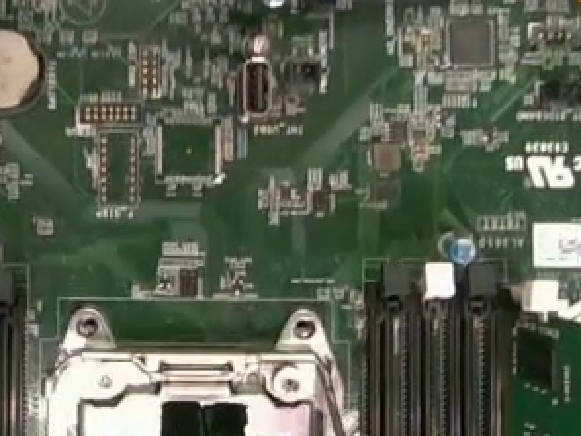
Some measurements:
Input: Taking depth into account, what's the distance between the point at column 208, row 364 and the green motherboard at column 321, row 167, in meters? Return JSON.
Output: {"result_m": 0.058}
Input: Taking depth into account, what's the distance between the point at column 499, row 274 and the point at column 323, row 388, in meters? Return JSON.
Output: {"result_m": 0.054}
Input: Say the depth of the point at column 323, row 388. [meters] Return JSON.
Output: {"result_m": 0.206}
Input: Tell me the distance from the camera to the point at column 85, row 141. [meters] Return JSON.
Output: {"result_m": 0.196}
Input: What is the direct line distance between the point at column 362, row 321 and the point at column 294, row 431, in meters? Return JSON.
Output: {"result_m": 0.033}
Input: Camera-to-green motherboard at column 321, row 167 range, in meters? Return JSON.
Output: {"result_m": 0.206}
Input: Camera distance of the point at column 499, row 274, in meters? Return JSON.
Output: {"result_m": 0.212}
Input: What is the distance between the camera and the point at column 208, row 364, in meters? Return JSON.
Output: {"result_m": 0.198}
